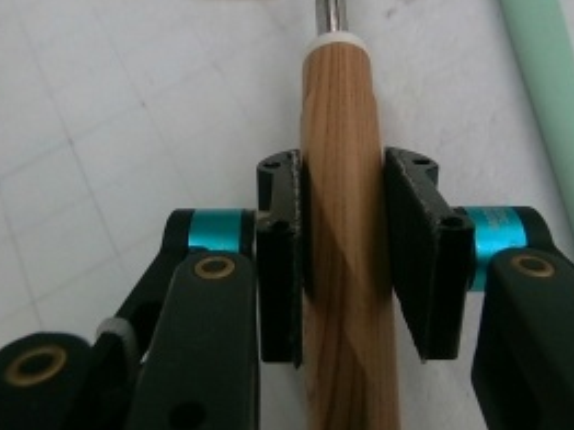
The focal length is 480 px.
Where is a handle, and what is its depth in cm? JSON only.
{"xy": [349, 356], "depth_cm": 7.5}
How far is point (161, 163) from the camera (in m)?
0.13
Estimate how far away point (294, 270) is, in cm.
7.0
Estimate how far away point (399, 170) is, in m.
0.09
